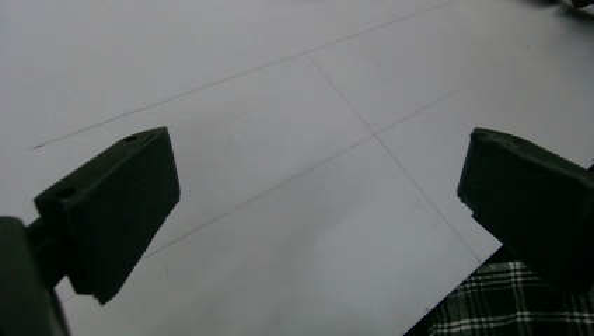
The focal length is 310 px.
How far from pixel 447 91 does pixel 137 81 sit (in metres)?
0.24

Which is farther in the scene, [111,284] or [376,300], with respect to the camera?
[376,300]

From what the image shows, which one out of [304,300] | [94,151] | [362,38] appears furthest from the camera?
[362,38]

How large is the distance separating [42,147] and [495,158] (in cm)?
22.8

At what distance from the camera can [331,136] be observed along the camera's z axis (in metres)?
0.22

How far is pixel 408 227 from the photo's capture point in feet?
0.64

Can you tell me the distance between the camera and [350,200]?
0.644 ft

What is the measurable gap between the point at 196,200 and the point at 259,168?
4.3cm

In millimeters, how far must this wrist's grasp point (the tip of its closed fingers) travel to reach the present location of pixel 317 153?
102

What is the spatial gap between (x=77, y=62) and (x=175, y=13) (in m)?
0.09

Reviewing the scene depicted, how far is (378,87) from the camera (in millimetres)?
248

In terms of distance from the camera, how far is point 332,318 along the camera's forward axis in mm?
162

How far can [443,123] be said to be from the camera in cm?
24.0

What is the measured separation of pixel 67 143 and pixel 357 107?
0.20m

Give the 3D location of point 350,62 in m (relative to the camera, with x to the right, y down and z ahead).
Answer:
(0.045, -0.090, 0.256)

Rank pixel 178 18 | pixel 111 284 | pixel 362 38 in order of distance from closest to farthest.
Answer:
pixel 111 284, pixel 178 18, pixel 362 38

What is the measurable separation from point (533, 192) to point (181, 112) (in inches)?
7.72

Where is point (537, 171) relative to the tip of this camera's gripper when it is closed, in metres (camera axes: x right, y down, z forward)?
(0.051, 0.005, -0.037)

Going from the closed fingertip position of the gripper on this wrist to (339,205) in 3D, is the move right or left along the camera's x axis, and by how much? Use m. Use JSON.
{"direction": "right", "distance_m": 0.022}

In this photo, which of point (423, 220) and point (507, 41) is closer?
point (423, 220)

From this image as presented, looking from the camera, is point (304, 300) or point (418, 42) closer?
point (304, 300)

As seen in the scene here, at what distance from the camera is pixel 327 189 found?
0.20 m

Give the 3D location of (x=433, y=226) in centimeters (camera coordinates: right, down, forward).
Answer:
(8.9, 3.8, 19.7)

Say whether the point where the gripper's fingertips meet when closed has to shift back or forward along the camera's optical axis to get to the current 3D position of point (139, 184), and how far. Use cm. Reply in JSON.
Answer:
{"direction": "back", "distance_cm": 3.2}

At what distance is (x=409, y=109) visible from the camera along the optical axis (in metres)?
0.24

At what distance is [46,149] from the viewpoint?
18.0 centimetres

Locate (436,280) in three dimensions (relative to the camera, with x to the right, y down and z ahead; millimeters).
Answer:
(83, 67, 180)
